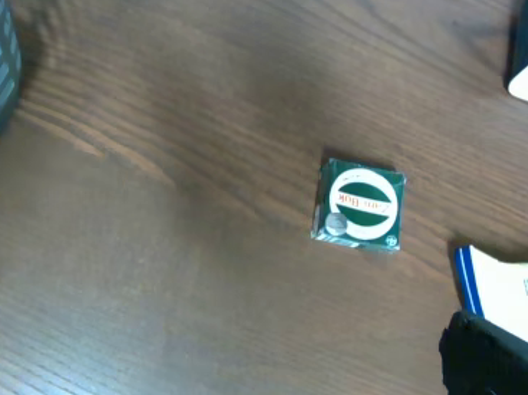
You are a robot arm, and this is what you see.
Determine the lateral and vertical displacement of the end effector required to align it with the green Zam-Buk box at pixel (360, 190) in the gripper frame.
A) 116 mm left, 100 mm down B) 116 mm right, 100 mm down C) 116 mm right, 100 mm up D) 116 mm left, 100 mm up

B

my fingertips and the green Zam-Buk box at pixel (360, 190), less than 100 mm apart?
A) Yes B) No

B

